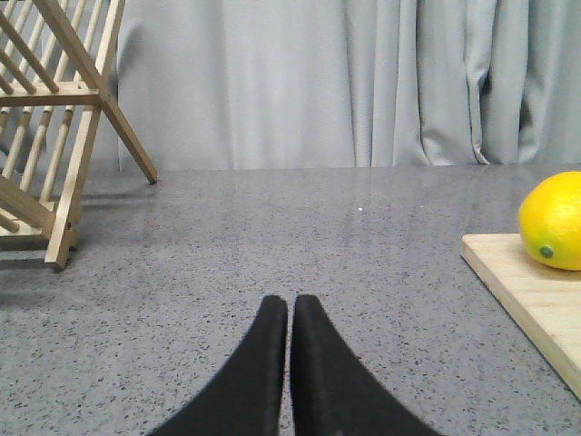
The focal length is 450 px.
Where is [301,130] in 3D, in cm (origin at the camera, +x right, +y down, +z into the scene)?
(1.7, -10.9, 69.9)

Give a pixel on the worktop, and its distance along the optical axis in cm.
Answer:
(272, 237), 44.8 cm

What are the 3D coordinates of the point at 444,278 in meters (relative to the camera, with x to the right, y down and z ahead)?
(0.122, 0.062, 0.357)

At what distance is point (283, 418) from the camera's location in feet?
0.736

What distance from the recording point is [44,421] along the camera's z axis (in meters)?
0.229

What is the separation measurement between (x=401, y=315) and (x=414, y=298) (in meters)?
0.027

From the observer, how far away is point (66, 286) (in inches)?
14.30

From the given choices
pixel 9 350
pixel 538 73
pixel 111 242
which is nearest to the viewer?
pixel 9 350

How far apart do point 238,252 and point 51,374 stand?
0.185m

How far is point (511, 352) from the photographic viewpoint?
26.9 centimetres

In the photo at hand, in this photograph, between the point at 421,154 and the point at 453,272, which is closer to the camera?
the point at 453,272

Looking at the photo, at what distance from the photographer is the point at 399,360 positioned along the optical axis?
26.6 centimetres

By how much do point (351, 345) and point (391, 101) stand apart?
1.557 feet

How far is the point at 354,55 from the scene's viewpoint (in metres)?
0.669

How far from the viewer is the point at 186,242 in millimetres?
441

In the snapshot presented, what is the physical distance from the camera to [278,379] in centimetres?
7.7

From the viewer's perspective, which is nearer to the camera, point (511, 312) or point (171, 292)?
point (511, 312)

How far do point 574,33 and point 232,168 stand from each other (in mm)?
545
